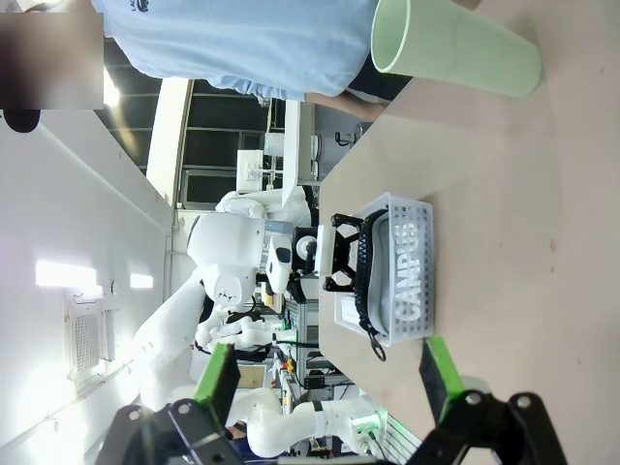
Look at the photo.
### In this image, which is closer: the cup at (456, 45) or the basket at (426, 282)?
the cup

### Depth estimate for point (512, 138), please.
12.4 inches

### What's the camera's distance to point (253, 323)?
112.7 inches

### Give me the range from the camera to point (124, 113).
208.3 inches

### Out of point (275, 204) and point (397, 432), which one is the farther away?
point (275, 204)

